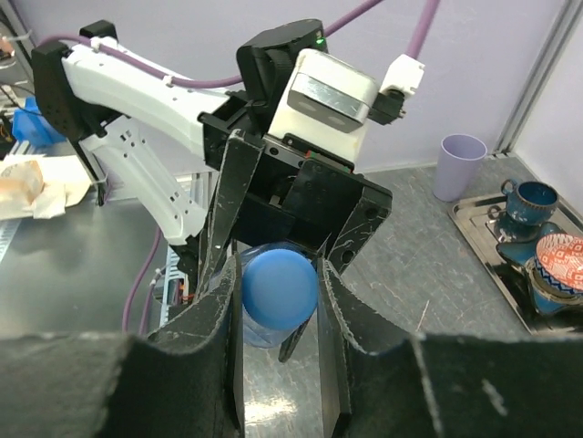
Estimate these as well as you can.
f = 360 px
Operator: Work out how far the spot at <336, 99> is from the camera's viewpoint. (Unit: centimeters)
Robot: 17.9 centimeters.
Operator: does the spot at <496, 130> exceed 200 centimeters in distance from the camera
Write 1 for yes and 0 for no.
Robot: 0
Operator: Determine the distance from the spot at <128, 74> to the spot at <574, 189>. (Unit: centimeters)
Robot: 87.4 centimeters.
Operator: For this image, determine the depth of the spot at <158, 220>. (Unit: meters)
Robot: 0.528 meters.
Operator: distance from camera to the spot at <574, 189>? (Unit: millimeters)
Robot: 756 millimeters.
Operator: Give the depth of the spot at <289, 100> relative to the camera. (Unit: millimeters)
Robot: 201 millimeters.
